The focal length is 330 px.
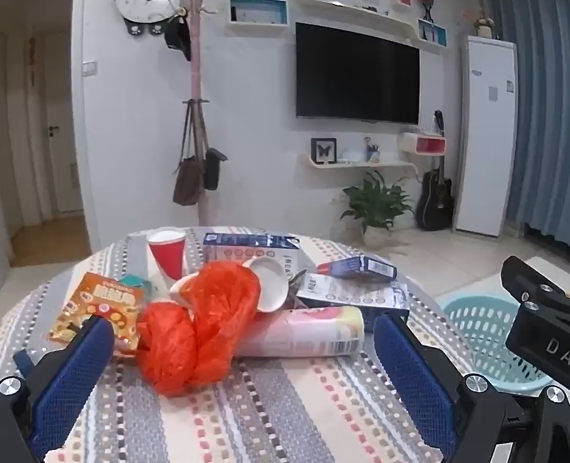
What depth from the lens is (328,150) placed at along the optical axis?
2.182 metres

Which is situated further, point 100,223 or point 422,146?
point 422,146

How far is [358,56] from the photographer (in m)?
1.983

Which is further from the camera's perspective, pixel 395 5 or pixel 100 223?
pixel 395 5

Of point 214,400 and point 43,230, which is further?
point 43,230

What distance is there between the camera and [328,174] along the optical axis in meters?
2.261

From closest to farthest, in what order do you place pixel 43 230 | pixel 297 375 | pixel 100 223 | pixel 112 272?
pixel 297 375 → pixel 112 272 → pixel 100 223 → pixel 43 230

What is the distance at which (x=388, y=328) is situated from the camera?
10.0 cm

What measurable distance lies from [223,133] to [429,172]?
5.878 ft

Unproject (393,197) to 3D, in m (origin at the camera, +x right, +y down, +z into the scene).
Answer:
(0.758, -0.232, 2.172)

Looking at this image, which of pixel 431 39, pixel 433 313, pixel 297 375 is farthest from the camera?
pixel 431 39

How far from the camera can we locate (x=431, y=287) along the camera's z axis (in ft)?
6.038

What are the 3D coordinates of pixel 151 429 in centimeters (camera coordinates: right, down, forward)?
(-10.8, 17.1, 22.3)

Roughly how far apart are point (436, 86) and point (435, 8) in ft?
2.478

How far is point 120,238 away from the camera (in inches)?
73.32

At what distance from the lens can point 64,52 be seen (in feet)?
7.588

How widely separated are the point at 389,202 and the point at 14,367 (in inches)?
87.11

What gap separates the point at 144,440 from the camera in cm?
21.1

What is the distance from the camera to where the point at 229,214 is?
2.088 m

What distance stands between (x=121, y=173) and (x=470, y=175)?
105.84 inches

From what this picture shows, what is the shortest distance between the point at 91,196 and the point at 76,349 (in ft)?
6.528

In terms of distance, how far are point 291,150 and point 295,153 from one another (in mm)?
40

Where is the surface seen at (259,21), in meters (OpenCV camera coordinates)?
(-0.119, -1.287, 1.704)
